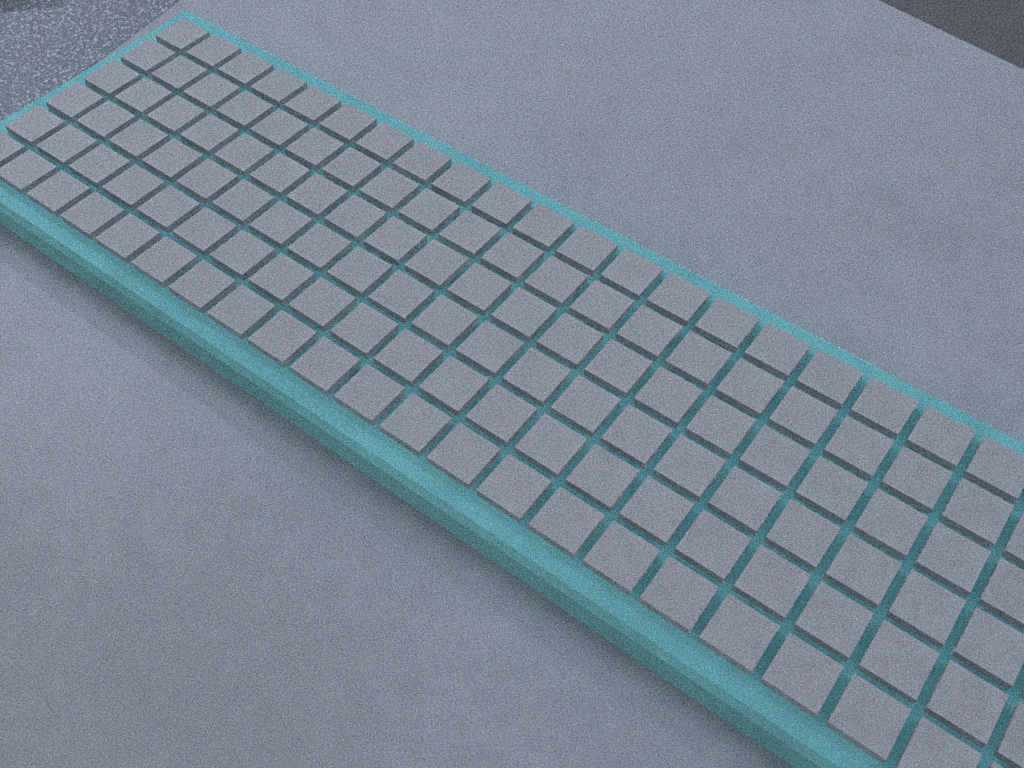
> If I drew a straight line from the spot at (915,81) to the keyboard at (555,398), how long would it be?
25.1cm
> If I drew a straight line from the spot at (731,655) to the spot at (857,55), how long would it be?
31.0cm
> If I drew a straight line from the spot at (822,607) to the spot at (53,163), how long would it be?
31.7cm
